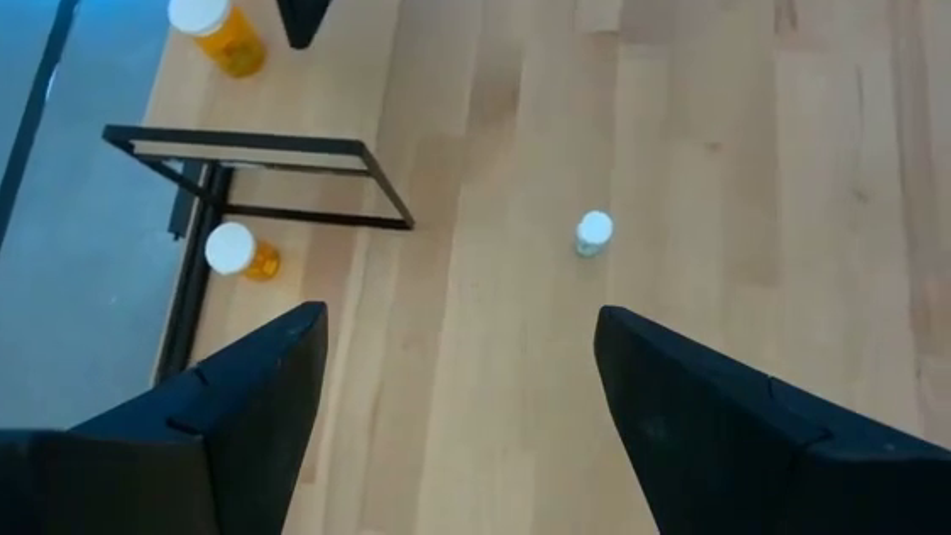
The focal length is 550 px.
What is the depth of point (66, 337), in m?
1.469
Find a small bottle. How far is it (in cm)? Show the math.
Pixel: (208, 19)
Edges: (200, 46), (237, 9)
Size in pixels = √((237 − 200)² + (46 − 9)²) = 52 px
Physical size ≈ 3.8 cm
Depth = focal length × physical size / size in pixels = 550 × 3.8 / 52 = 40.2 cm
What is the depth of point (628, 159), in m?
0.509
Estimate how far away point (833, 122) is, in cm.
48.6
